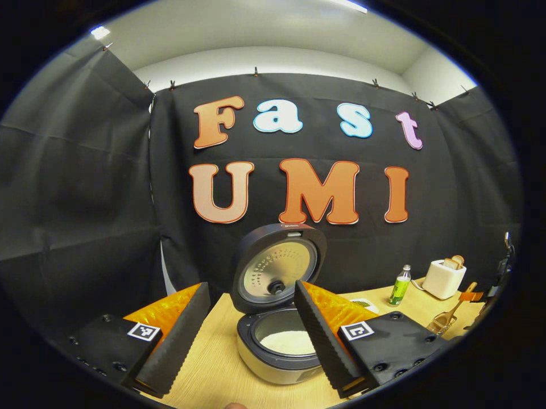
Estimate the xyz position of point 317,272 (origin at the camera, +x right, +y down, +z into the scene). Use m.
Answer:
(0.117, 0.191, 0.419)

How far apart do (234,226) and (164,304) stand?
2.364 ft

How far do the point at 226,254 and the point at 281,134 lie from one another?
69.1 cm

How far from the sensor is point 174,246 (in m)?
0.848

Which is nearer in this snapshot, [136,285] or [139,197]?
[136,285]

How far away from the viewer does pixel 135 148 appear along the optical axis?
0.678 metres

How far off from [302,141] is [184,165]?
58.8cm

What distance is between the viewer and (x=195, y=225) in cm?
84.7

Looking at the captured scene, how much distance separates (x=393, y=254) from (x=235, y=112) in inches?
44.62

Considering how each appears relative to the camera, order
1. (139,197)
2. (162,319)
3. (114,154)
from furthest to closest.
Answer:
1. (139,197)
2. (114,154)
3. (162,319)

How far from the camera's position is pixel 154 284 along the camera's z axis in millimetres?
708

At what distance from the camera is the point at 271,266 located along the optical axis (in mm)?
358

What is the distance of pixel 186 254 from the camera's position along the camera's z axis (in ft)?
2.864

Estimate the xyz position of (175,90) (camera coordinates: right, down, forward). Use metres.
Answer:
(-0.562, -0.809, 0.786)

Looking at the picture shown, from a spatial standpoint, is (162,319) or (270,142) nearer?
(162,319)

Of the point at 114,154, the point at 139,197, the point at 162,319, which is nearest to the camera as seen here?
the point at 162,319

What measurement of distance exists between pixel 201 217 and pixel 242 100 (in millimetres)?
709

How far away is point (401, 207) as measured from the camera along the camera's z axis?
75.2 cm

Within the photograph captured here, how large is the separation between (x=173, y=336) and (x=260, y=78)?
1.131 m

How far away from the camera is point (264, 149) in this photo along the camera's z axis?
2.537 ft

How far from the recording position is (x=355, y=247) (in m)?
0.765

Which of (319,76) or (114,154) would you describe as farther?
(319,76)

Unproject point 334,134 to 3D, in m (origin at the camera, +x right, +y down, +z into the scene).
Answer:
(0.296, -0.367, 0.765)
